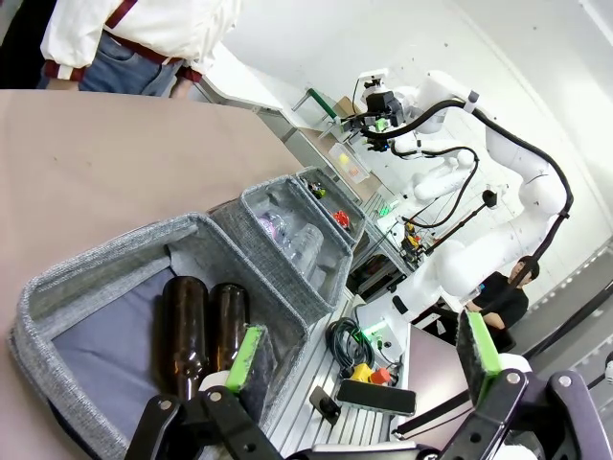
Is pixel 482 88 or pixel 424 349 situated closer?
pixel 424 349

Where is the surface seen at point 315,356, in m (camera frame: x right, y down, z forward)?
(0.022, 0.286, 0.788)

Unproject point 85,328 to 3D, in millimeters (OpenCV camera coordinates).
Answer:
(-217, 91, 285)

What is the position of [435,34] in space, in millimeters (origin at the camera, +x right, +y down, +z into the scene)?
(1000, -1559, 2253)

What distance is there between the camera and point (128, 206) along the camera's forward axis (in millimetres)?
452

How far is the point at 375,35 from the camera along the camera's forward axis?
240.3cm

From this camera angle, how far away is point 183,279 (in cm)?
38.9

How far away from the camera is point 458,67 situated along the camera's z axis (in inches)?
89.60

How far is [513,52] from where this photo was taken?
2.081m

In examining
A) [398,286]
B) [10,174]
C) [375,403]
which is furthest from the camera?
[398,286]

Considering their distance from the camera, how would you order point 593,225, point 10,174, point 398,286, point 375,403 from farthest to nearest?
1. point 593,225
2. point 398,286
3. point 375,403
4. point 10,174

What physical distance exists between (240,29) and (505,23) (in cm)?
200.4

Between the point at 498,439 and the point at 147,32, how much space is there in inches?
30.07

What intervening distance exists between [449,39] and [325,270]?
242.8 cm

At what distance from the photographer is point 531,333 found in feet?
8.037

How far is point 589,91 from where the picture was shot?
1918 mm

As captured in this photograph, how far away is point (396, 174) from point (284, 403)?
241.9 cm

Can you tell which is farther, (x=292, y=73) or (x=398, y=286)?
(x=292, y=73)

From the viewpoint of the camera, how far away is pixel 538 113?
2.154 m

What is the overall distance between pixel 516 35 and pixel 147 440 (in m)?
3.036

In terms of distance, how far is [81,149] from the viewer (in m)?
0.435

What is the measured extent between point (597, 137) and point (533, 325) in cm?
167.5
